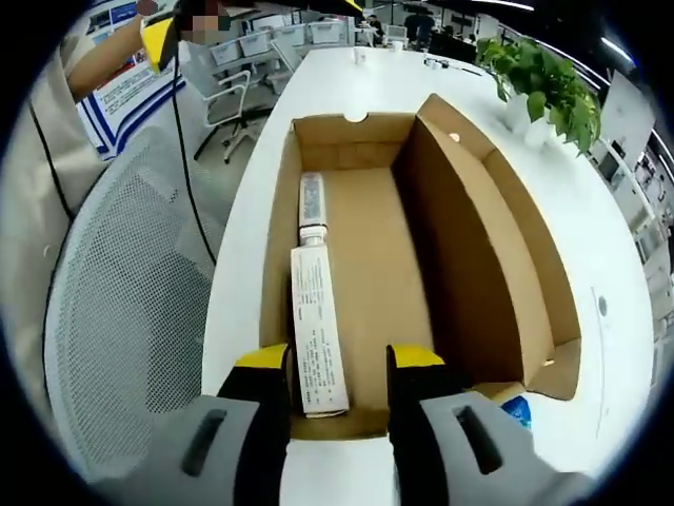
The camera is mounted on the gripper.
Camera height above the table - 8 inches
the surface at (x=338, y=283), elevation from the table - 0 inches
